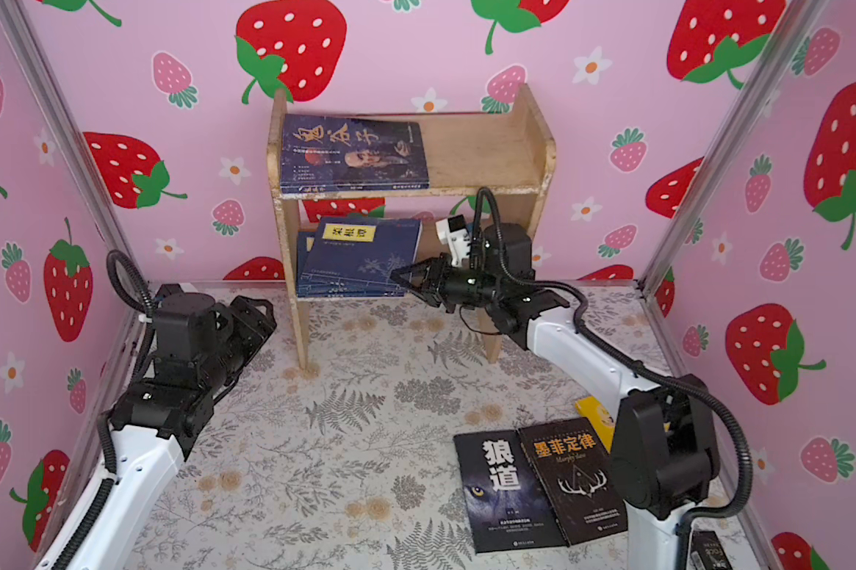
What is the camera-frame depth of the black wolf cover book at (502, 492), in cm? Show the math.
True size ≈ 13.4 cm
Edges: (464, 499), (539, 484)
Size in the image = √((539 − 464)² + (499 − 484)²) = 76 px
Focal length ≈ 540 px
Depth = focal length × true size / size in the image = 540 × 13.4 / 76 = 95.2 cm
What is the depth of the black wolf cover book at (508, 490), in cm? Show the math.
True size ≈ 20.5 cm
Edges: (496, 430), (520, 550)
Size in the image = √((520 − 496)² + (550 − 430)²) = 122 px
Depth = focal length × true size / size in the image = 540 × 20.5 / 122 = 90.7 cm
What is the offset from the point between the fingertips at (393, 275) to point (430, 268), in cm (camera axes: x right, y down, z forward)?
5.5, -0.5, -4.6
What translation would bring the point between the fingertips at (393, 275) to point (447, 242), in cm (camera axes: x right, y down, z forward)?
8.3, -4.9, -3.3
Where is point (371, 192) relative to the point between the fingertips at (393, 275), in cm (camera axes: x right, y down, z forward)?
-3.7, -10.5, -11.3
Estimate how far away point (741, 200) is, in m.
0.973
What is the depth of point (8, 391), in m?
0.832
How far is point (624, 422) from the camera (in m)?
0.549
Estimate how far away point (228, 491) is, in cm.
93.1
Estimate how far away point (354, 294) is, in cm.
92.0
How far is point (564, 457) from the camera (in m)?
0.947
